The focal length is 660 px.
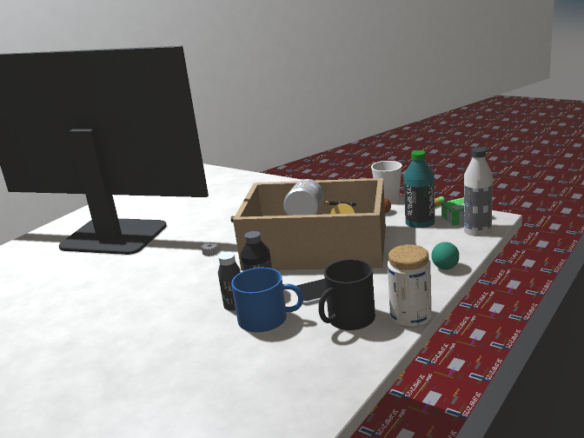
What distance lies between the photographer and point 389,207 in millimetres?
1573

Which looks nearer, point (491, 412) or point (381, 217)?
point (491, 412)

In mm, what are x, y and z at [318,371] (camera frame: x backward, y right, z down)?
(-1066, 43, 247)

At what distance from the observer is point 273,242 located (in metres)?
1.364

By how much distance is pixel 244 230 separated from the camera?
136.3 cm

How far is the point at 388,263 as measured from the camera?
113.1 cm

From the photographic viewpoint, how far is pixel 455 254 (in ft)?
4.225

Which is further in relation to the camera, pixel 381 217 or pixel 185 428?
pixel 381 217

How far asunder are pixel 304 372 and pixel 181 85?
2.206ft

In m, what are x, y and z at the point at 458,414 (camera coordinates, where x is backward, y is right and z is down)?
(-2.235, 0.569, 0.667)

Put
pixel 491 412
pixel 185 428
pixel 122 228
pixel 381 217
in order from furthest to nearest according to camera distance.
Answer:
pixel 122 228, pixel 381 217, pixel 185 428, pixel 491 412

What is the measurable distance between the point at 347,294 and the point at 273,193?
1.505ft

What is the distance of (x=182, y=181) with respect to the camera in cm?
149.8

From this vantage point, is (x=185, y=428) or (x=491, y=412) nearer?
(x=491, y=412)

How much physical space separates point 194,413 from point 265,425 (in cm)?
11.8

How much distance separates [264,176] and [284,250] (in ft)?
1.879

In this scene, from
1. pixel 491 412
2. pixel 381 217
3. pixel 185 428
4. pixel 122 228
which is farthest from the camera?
pixel 122 228

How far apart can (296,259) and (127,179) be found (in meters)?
0.462

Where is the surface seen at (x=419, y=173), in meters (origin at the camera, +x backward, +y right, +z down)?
(-1.450, 0.282, -0.101)

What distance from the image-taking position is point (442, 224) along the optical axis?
1.501 meters

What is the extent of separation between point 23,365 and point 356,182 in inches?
30.18

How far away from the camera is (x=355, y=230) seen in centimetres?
132.3

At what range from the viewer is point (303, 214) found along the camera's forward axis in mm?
1394
